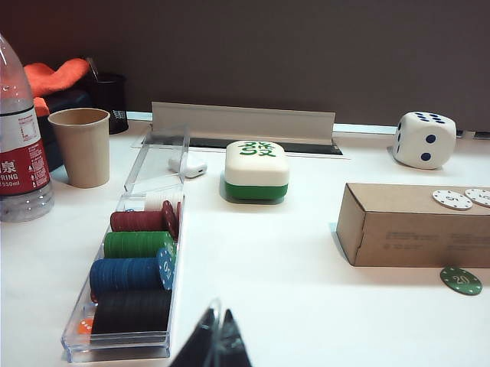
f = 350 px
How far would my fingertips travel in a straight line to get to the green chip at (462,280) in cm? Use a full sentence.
The green chip at (462,280) lies roughly 35.0 centimeters from the fingertips.

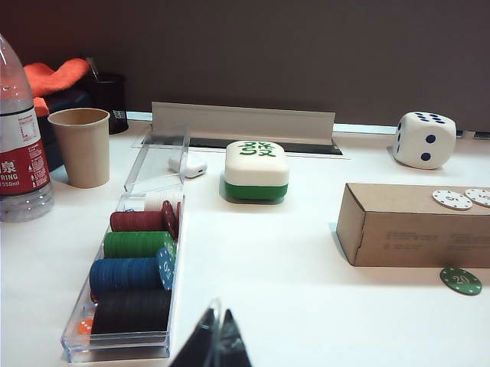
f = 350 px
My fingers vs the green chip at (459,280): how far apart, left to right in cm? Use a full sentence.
The left-right offset of the green chip at (459,280) with respect to the end effector is 21.9 centimeters right.

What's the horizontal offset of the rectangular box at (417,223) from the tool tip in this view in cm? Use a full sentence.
The lateral offset of the rectangular box at (417,223) from the gripper fingertips is 17.2 centimeters right.

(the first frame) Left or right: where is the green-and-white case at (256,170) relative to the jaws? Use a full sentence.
To reach the green-and-white case at (256,170), the hand has to go right.

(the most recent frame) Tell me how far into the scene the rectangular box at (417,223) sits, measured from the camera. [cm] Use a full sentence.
Seen from the camera, the rectangular box at (417,223) lies at a depth of 34.7 centimeters.

